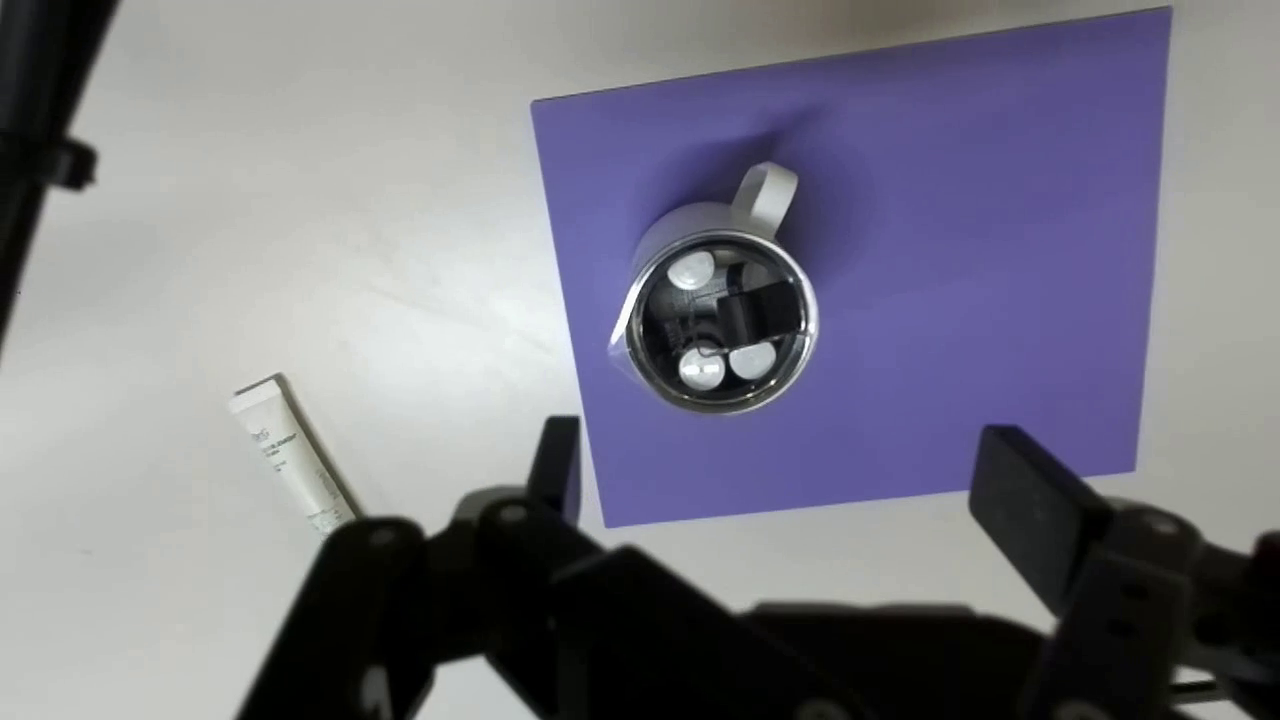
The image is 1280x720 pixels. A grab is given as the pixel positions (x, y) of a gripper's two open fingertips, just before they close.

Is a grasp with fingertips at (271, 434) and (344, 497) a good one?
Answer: No

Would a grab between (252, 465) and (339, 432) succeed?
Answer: Yes

